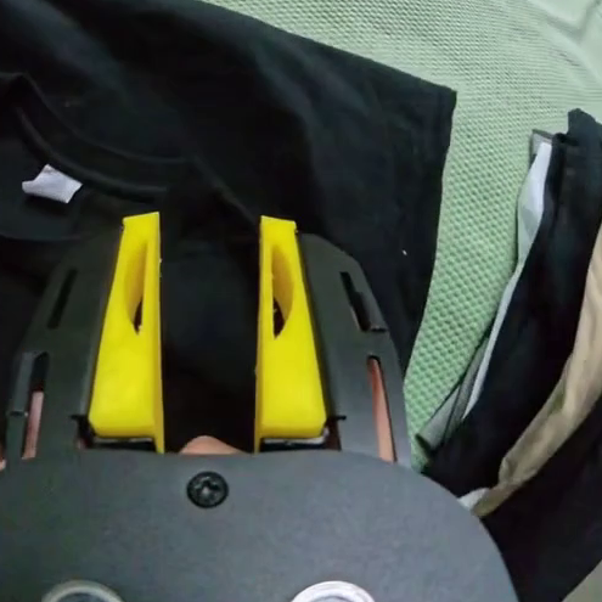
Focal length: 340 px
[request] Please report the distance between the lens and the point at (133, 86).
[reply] 194 mm.
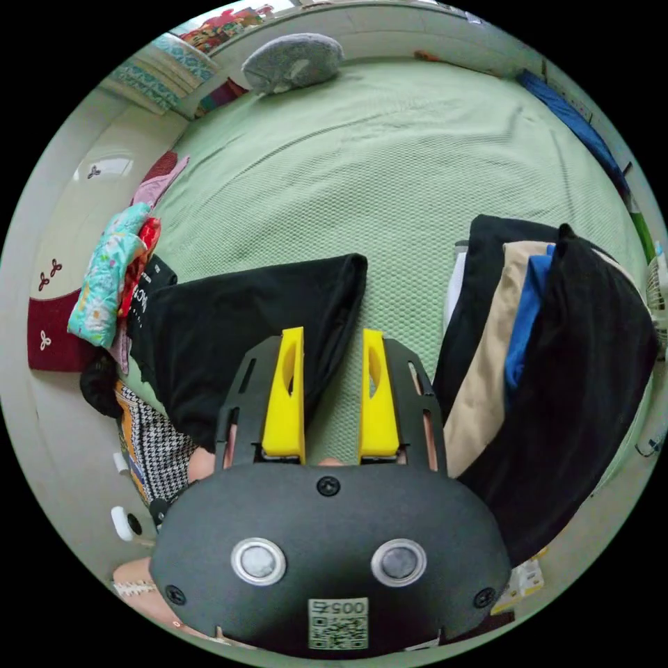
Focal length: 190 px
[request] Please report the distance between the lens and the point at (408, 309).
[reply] 227 mm.
